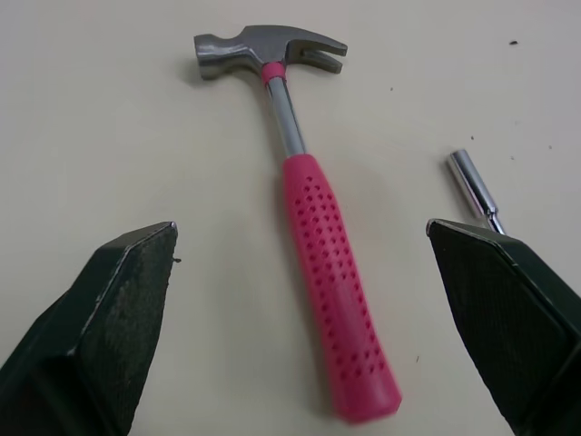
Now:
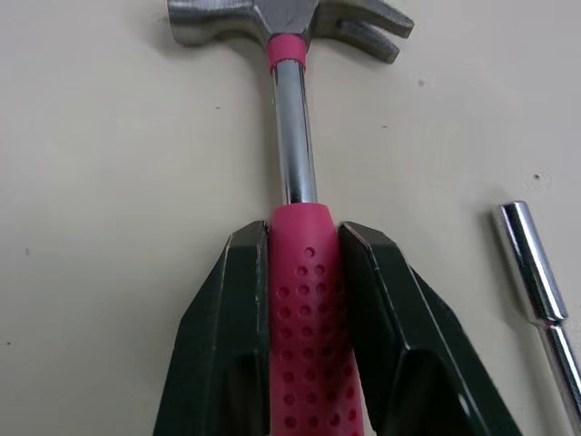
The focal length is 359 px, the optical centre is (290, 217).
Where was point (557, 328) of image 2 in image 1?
[493, 218]
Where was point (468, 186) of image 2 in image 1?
[429, 146]
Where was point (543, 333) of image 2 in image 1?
[488, 226]
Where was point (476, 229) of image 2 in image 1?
[438, 171]
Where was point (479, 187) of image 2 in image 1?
[436, 146]
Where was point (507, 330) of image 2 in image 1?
hidden
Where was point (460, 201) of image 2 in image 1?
[425, 155]
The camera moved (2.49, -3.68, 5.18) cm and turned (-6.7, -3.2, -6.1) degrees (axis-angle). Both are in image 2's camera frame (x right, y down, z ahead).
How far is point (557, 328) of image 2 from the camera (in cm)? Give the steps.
In image 1: (493, 218)
Lens distortion: small
Corrected for the turn = (493, 218) rotated by (6.7, 3.2, 6.1) degrees = (522, 199)
Parallax in y = 199 - 328 = -129 px
Pixels from centre = 199 - 217 = -18 px
Depth = (focal length * move down - pixels from centre * move ahead) / parallax = (359 * (-3.68) - (-18) * 5.18) / (-129) = (-1321.12 - (-93.24)) / (-129) = -1227.88 / (-129) = 9.5 cm
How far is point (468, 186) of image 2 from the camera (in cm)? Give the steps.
In image 1: (429, 146)
Lens distortion: small
Corrected for the turn = (429, 146) rotated by (6.7, 3.2, 6.1) degrees = (466, 116)
Parallax in y = 116 - 186 = -70 px
Pixels from centre = 116 - 217 = -101 px
Depth = (focal length * move down - pixels from centre * move ahead) / parallax = (359 * (-3.68) - (-101) * 5.18) / (-70) = (-1321.12 - (-523.18)) / (-70) = -797.94 / (-70) = 11.4 cm
